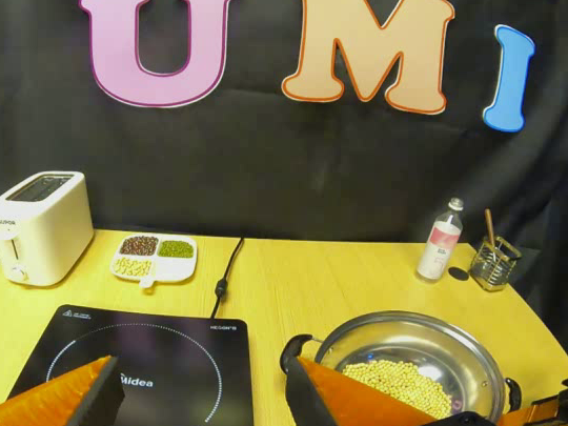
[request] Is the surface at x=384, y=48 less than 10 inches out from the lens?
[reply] No
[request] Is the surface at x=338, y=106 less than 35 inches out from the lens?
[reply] Yes
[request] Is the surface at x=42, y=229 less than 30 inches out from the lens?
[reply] Yes
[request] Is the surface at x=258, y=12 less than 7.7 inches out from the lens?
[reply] No
